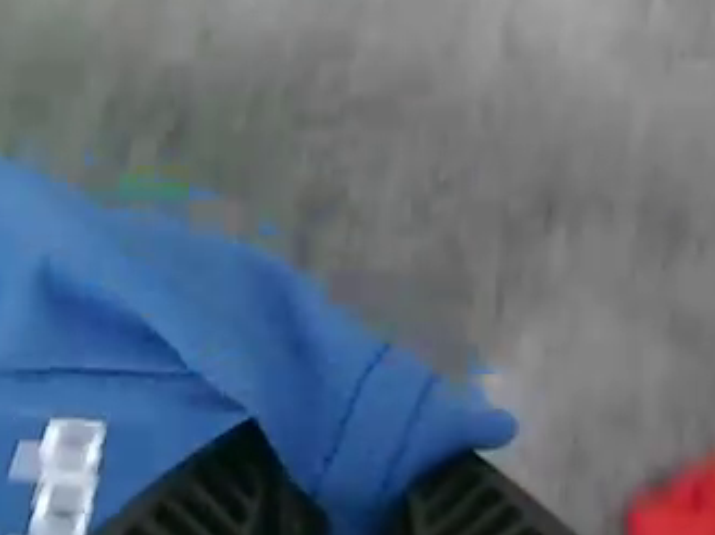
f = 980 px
- which farther the surface at (x=329, y=505) or the surface at (x=22, y=107): the surface at (x=22, y=107)
- measured distance the surface at (x=500, y=235) to the surface at (x=22, y=107): 11.9 cm
- the surface at (x=500, y=235) depth: 24.4 cm
- viewer distance to the surface at (x=368, y=216): 24.3 cm
- viewer distance to the surface at (x=659, y=509): 22.2 cm
- the surface at (x=661, y=309) depth: 24.5 cm
- distance between the surface at (x=368, y=216) and the surface at (x=659, y=509): 9.8 cm
